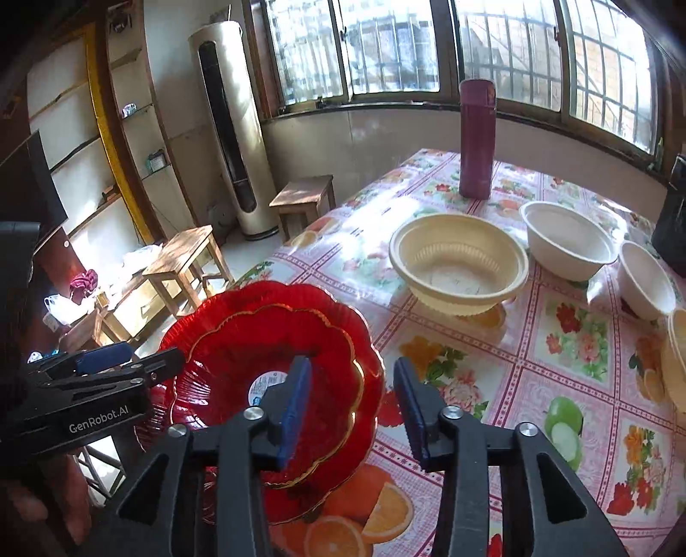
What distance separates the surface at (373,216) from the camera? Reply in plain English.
I'd say 395mm.
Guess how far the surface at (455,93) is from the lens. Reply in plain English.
1007mm or so.
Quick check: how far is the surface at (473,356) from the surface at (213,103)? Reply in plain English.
That's roughly 1906mm.
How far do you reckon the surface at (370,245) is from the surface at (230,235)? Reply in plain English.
Approximately 2042mm.
